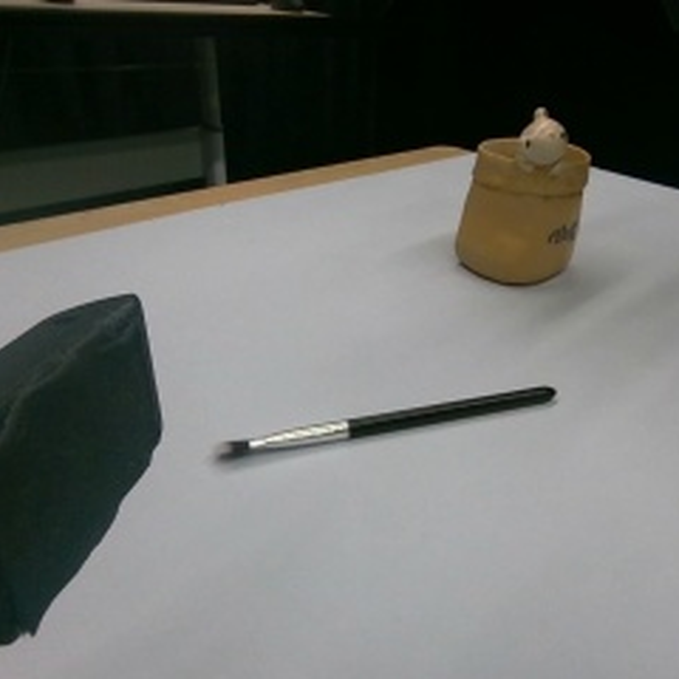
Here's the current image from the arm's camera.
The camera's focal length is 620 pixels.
Input: If this photo were cropped to just its left half, would most of the pot seen at (521, 213) survive the crop?
Output: No.
Input: Would the test x > width / 2 evaluate to true for the pot seen at (521, 213)?
Output: Yes.
